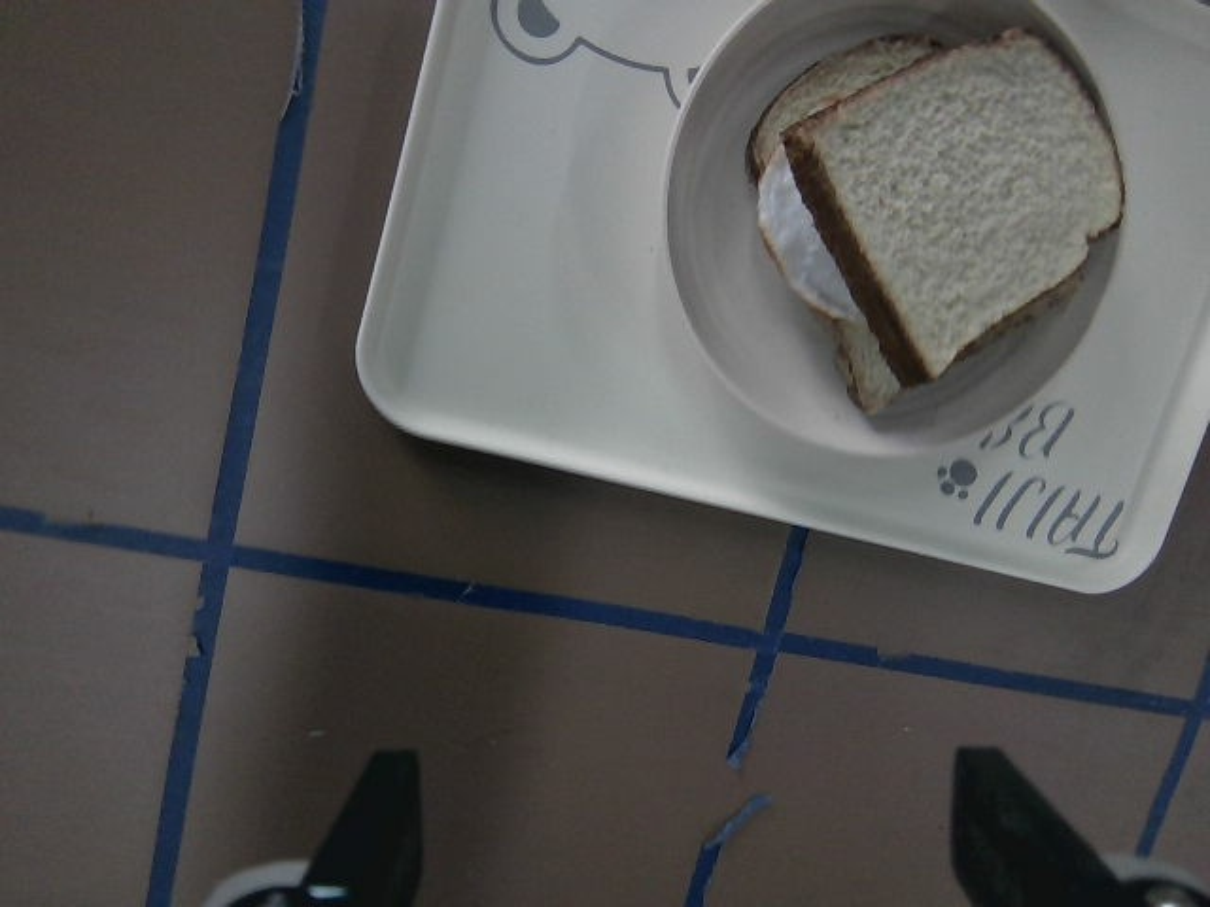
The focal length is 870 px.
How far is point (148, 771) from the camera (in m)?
0.389
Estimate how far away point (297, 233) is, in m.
0.353
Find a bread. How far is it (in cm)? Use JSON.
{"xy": [959, 184], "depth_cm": 31.2}
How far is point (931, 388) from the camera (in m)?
0.384
